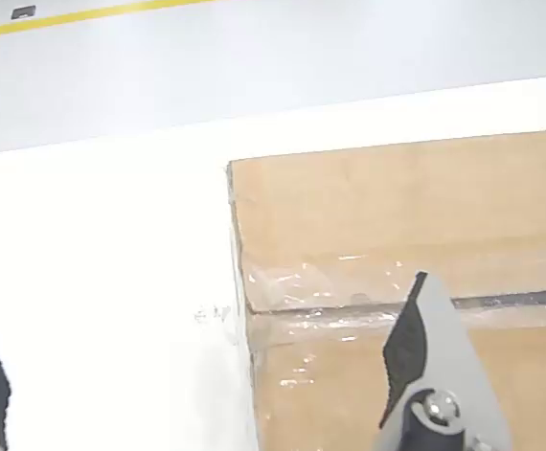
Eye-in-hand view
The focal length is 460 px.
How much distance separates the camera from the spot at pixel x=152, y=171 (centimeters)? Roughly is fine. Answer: 44 cm.
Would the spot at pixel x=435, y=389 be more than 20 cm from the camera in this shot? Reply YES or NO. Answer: NO.
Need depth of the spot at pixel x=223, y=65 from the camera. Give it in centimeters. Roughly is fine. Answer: 175 cm.
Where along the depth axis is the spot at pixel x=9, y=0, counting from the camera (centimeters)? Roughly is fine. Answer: 207 cm.
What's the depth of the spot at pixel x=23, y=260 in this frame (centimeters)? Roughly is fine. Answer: 37 cm.
